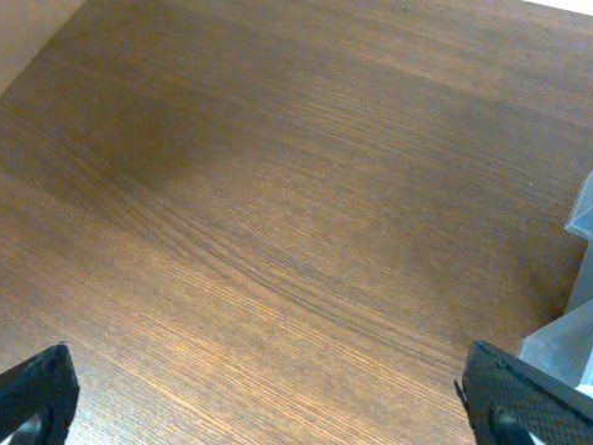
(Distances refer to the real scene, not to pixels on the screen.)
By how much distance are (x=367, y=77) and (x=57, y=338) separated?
0.391 metres

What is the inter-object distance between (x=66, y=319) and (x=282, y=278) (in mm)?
192

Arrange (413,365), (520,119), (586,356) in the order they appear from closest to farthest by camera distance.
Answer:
(586,356)
(413,365)
(520,119)

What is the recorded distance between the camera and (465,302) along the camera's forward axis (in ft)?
1.084

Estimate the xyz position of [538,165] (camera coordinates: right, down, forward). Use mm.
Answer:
(221, -53, 379)

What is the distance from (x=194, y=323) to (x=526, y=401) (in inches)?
11.48

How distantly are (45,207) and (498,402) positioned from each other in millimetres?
421

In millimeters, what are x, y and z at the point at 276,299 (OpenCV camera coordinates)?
(-18, 65, 337)

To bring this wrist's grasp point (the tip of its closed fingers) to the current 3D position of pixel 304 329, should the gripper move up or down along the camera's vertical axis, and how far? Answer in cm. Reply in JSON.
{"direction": "down", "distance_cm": 5.3}

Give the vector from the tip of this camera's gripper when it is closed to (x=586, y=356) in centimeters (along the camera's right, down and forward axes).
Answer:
(14.5, 3.0, 10.3)

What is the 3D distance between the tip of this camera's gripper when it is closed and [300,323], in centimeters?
23.9

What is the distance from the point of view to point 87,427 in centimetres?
30.2

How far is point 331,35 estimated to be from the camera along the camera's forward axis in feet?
1.503

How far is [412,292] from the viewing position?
1.101 ft

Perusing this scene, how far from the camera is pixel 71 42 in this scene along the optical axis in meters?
0.477

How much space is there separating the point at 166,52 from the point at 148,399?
374 mm

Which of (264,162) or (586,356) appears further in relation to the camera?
(264,162)

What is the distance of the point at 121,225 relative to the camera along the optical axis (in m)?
0.372

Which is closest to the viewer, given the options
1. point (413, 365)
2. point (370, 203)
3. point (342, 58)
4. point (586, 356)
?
point (586, 356)

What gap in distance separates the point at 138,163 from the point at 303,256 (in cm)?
19.4

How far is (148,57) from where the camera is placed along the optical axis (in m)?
0.459

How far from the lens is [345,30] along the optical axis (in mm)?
461

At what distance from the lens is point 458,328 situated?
1.059 feet

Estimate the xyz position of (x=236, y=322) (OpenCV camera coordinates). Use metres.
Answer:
(-0.050, 0.083, 0.331)

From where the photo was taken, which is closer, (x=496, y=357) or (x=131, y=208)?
(x=496, y=357)

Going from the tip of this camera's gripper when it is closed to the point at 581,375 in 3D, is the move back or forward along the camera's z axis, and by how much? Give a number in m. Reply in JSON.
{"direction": "forward", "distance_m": 0.092}

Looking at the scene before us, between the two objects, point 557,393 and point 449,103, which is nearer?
point 557,393
